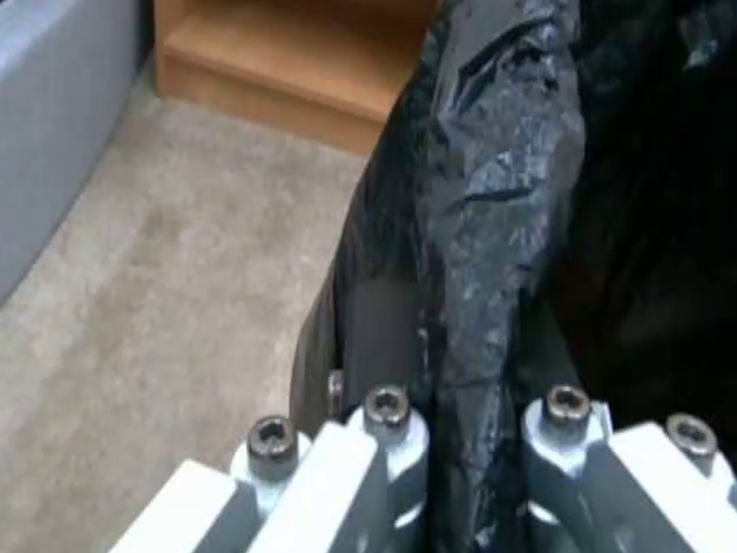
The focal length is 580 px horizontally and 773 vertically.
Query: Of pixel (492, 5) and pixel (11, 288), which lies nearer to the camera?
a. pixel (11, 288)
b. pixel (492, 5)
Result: b. pixel (492, 5)
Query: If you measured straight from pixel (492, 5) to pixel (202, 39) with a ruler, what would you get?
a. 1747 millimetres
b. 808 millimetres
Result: b. 808 millimetres
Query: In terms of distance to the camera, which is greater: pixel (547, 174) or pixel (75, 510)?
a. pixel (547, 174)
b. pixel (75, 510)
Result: b. pixel (75, 510)
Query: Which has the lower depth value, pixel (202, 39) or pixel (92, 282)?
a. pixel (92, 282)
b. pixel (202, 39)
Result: a. pixel (92, 282)
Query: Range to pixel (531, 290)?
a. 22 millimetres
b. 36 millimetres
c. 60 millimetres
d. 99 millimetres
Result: d. 99 millimetres
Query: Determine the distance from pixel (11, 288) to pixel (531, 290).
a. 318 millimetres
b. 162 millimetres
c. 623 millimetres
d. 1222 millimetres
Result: c. 623 millimetres
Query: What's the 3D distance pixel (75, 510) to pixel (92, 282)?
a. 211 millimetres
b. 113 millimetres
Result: a. 211 millimetres
